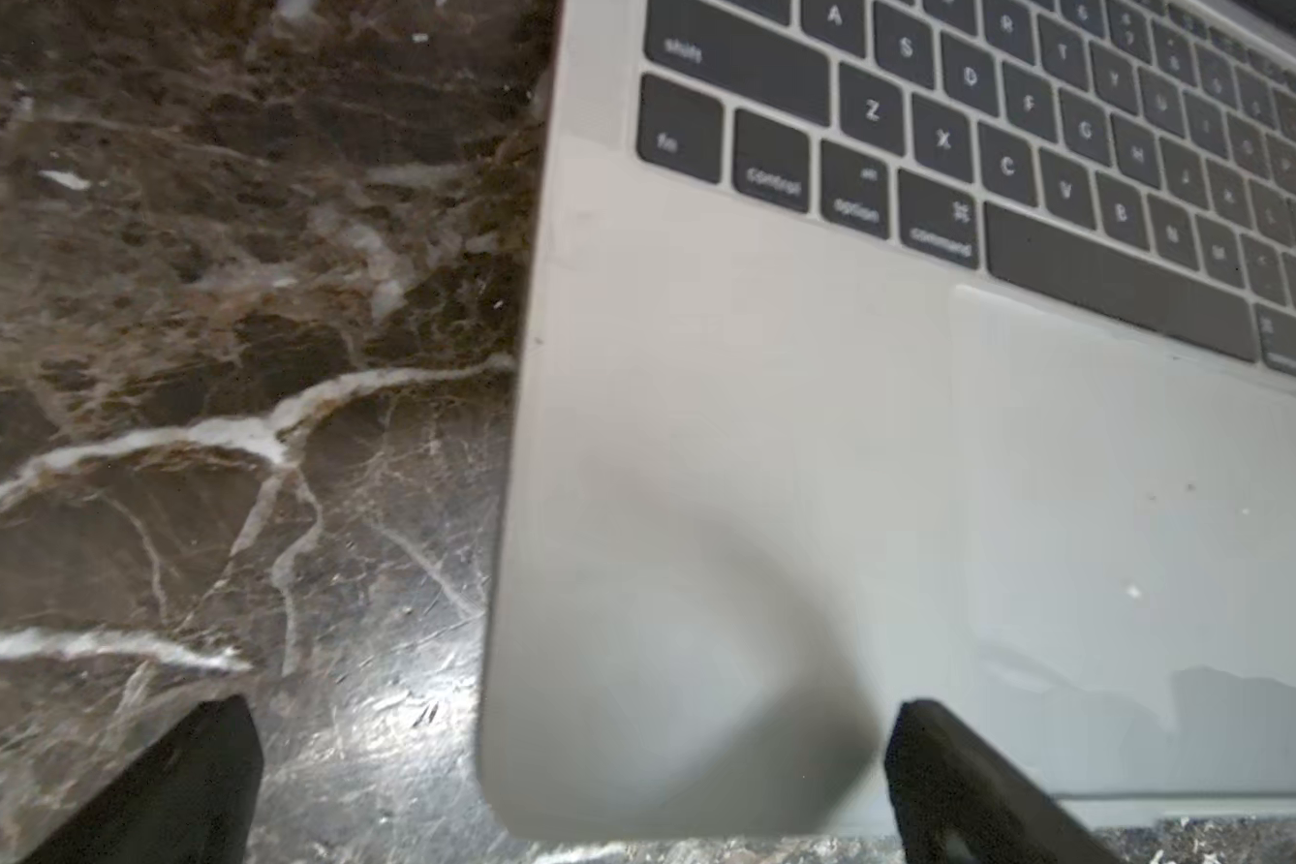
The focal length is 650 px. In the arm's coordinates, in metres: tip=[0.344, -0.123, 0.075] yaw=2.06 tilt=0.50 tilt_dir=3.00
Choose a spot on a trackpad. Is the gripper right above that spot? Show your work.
Trackpad: pixel (1173, 592)
Going straight down, the gripper lands at: (568, 735)
Gap right in the image ≈ 0.133 m
Gap up in the image ≈ 0.003 m
Image right, in the arm's axes = (cos(yaw), sin(yaw)) = (cos(2.06), sin(2.06)) = (-0.470, 0.883)
Image up, in the arm's axes = (-sin(yaw), cos(yaw)) = (-0.883, -0.470)
Move = gap right × image right + gap up × image up = 0.133 × (-0.470, 0.883) + 0.003 × (-0.883, -0.470) = (-0.065, 0.116) m
Goal = tip + move = (0.344, -0.123) + (-0.065, 0.116) = (0.279, -0.007) m
Length of the move = √((-0.065)² + 0.116²) = 0.133 m
Lined up (within 0.02 m)? 0.133 ≥ 0.02, so no
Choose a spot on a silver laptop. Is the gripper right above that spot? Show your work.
Silver laptop: pixel (1005, 410)
Going straight down, the gripper lands at: (568, 735)
Gap right in the image ≈ 0.094 m
Gap up in the image ≈ 0.040 m
Image right, in the arm's axes = (cos(yaw), sin(yaw)) = (cos(2.06), sin(2.06)) = (-0.470, 0.883)
Image up, in the arm's axes = (-sin(yaw), cos(yaw)) = (-0.883, -0.470)
Move = gap right × image right + gap up × image up = 0.094 × (-0.470, 0.883) + 0.040 × (-0.883, -0.470) = (-0.080, 0.064) m
Goal = tip + move = (0.344, -0.123) + (-0.080, 0.064) = (0.264, -0.059) m
Length of the move = √((-0.080)² + 0.064²) = 0.102 m
Lined up (within 0.02 m)? 0.102 ≥ 0.02, so no
